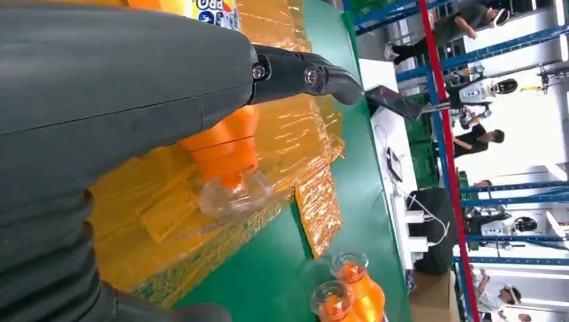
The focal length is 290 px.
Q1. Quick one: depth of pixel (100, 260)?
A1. Around 0.198 meters

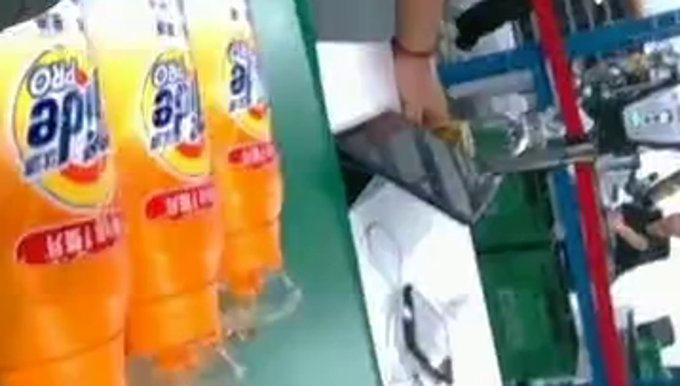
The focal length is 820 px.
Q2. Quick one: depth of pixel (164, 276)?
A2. Around 0.390 meters

